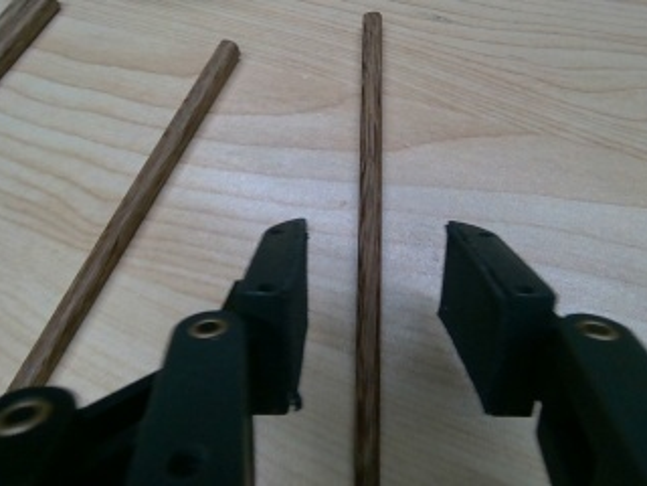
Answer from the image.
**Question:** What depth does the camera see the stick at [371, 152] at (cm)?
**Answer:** 14.0 centimeters

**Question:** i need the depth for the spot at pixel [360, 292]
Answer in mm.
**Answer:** 122 millimeters

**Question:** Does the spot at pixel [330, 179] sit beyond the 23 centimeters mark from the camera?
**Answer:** no

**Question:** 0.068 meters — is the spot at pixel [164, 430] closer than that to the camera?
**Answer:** yes

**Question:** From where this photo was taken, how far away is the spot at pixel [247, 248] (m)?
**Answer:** 0.132 meters

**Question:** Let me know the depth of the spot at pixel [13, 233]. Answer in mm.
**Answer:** 142 millimeters

